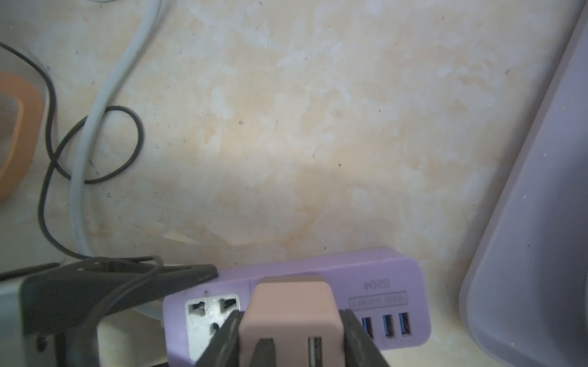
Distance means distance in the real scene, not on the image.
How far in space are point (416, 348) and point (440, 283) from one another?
4.8 centimetres

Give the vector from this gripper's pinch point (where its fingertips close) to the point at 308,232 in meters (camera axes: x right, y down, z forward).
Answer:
(0.013, -0.023, 0.058)

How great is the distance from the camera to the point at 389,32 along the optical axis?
0.155 m

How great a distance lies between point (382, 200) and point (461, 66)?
4.39 inches

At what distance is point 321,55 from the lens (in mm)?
156

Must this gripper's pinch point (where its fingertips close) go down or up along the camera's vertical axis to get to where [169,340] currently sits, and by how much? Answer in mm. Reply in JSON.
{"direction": "down", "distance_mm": 31}

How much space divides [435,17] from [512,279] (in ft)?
0.622

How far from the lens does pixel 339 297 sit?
12.2 centimetres

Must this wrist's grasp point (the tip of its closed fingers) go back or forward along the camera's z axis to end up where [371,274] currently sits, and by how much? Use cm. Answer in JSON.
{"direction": "forward", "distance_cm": 2.6}

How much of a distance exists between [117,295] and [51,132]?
14.5 centimetres

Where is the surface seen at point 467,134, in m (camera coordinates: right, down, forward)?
(0.131, -0.040, 0.153)

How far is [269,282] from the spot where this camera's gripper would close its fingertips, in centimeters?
2.5

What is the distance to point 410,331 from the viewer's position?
0.118 meters

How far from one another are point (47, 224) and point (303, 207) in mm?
192

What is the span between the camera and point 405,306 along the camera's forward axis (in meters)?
0.118

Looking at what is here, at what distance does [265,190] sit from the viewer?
0.154 meters

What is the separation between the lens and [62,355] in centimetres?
8.4

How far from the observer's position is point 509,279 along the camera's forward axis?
149 millimetres

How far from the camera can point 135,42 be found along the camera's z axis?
0.505ft

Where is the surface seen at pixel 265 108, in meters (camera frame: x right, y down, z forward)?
(-0.019, -0.059, 0.155)

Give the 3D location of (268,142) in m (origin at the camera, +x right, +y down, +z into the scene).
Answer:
(-0.017, -0.035, 0.155)

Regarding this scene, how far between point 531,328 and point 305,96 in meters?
0.228
